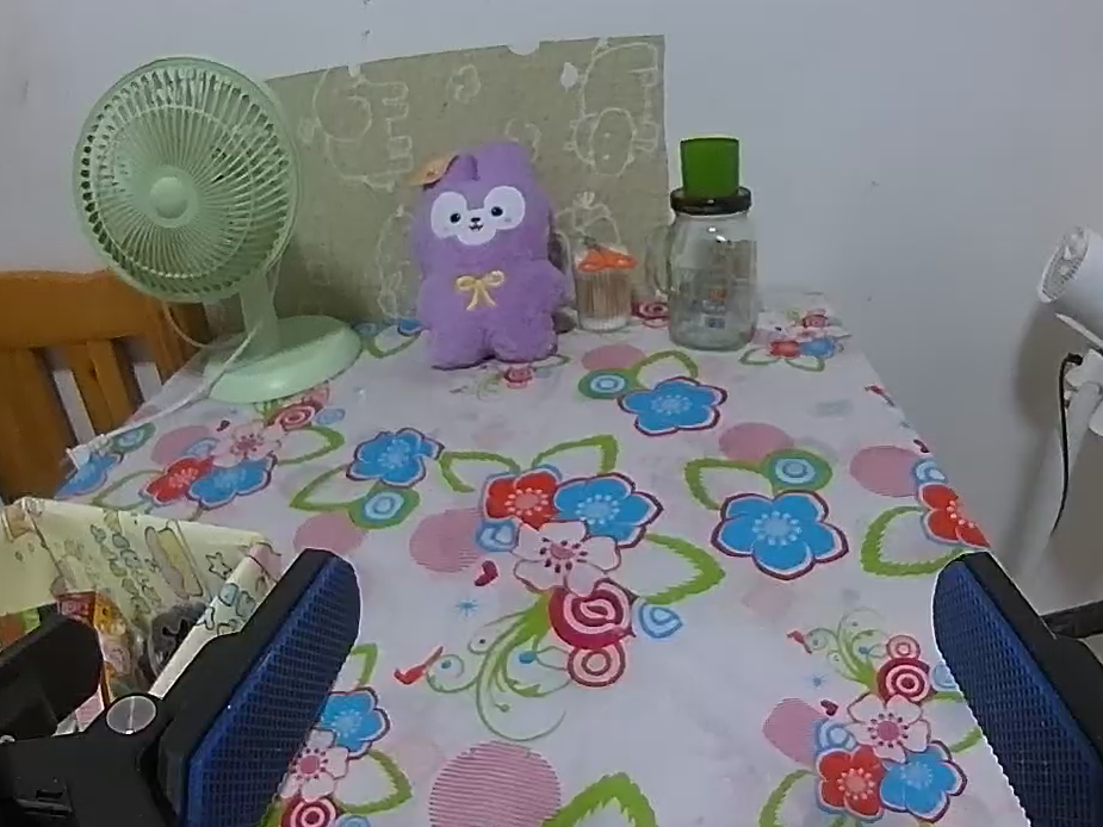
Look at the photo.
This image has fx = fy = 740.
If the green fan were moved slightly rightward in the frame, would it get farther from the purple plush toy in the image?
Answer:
No.
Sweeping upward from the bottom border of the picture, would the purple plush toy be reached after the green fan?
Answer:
No.
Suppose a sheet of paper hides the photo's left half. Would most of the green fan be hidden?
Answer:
Yes.
